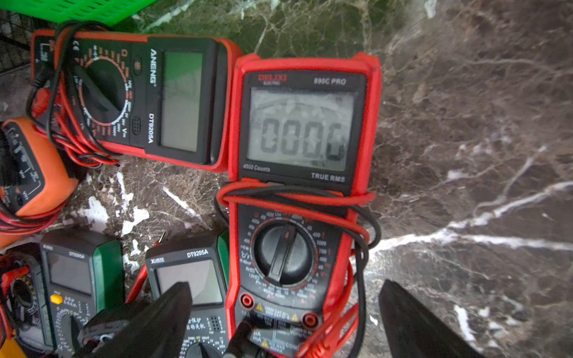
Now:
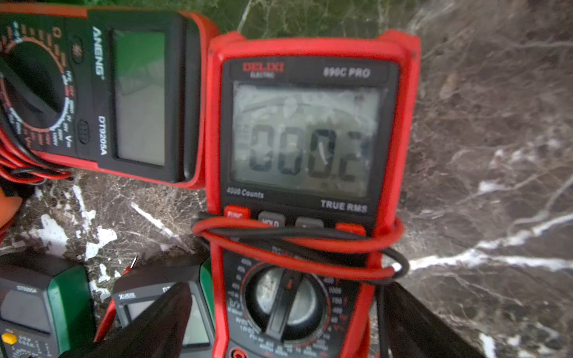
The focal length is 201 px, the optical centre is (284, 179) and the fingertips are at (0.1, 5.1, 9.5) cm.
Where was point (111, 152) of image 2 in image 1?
[156, 141]
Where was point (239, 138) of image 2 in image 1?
[253, 128]
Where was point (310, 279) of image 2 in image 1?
[302, 234]
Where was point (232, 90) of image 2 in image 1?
[250, 94]
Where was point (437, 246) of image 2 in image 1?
[414, 226]
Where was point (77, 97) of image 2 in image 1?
[134, 99]
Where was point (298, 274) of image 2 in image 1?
[293, 229]
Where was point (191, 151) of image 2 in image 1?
[217, 139]
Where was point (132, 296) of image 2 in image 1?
[162, 260]
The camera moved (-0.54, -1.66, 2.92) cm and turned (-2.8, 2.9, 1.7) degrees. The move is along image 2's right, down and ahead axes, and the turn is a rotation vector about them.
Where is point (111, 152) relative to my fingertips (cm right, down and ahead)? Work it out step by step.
Same point in image 1: (156, 141)
Lens distortion: small
Corrected for the turn = (156, 141) rotated by (2.8, -2.9, -1.7) degrees = (138, 133)
Parallax in x = 138 - 111 = 27 px
Pixels from centre = 138 - 284 = -146 px
Depth = (focal length * move right - pixels from centre * move ahead) / parallax = (201 * (-0.54) - (-146) * 2.92) / 27 = (-108.54 - (-426.32)) / 27 = 317.78 / 27 = 11.8 cm
Right of the camera = (x - centre x) * depth / focal length = (111 - 284) * 11.8 / 201 = -10.2 cm
Down from the camera = (y - centre y) * depth / focal length = (152 - 179) * 11.8 / 201 = -1.6 cm
Offset = (right, down, depth) - fingertips = (-10.2, -1.6, 11.8) - (0.1, 5.1, 9.5) = (-10.3, -6.7, 2.3) cm
Would closing now pinch that exact spot? no
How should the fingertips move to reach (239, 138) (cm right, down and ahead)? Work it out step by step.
Same point in image 1: (253, 128)
Lens distortion: small, but non-square pixels can throw off triangulation
Depth by eye ~ 8.1 cm
Right of the camera ~ -1.8 cm
Down from the camera ~ -1.5 cm
Offset = (right, down, depth) - fingertips = (-1.8, -1.5, 8.1) - (0.1, 5.1, 9.5) = (-1.9, -6.6, -1.4) cm
Would closing now pinch that exact spot? no
